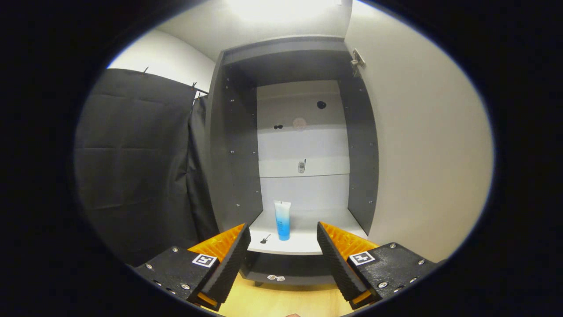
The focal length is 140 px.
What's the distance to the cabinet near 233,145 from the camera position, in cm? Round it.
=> 37 cm
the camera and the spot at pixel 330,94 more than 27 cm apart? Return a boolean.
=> true
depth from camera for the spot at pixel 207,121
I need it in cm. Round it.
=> 27 cm
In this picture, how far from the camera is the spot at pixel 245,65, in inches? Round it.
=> 13 in
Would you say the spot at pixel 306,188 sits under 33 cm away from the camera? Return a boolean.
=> false
